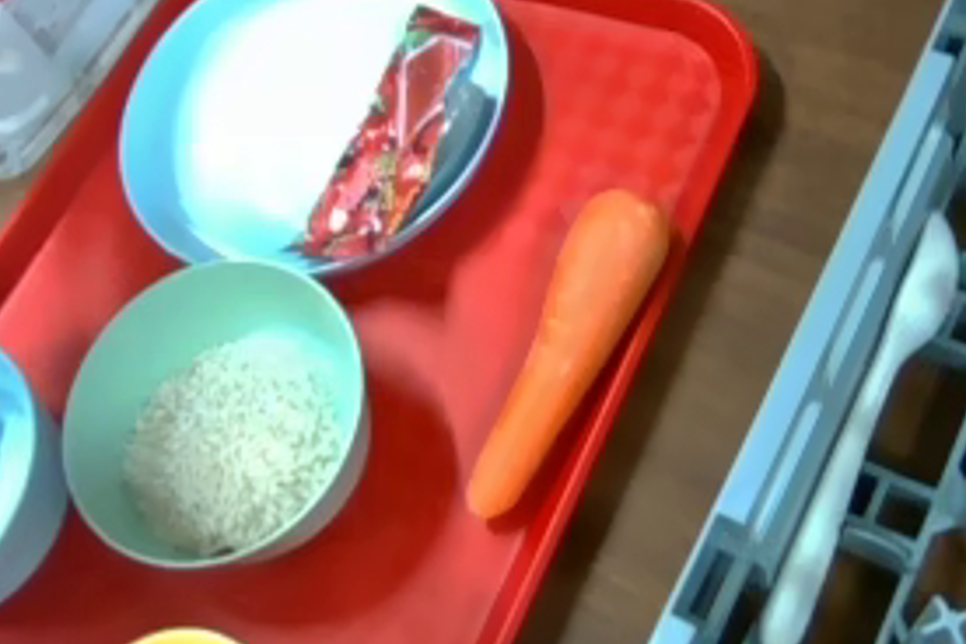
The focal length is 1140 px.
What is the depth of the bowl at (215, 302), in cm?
44.1
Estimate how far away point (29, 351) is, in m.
0.506
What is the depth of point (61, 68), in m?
0.560
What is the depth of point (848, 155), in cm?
44.7
